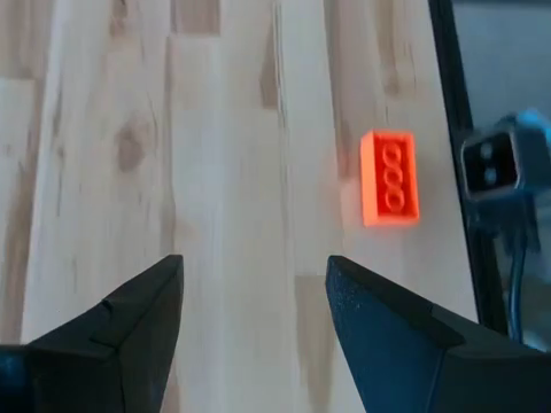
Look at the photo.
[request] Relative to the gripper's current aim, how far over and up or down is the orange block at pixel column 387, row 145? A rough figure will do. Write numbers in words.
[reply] Right by one hundred four millimetres, up by eight millimetres.
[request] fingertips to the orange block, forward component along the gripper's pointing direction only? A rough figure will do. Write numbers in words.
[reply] One hundred seventy millimetres.
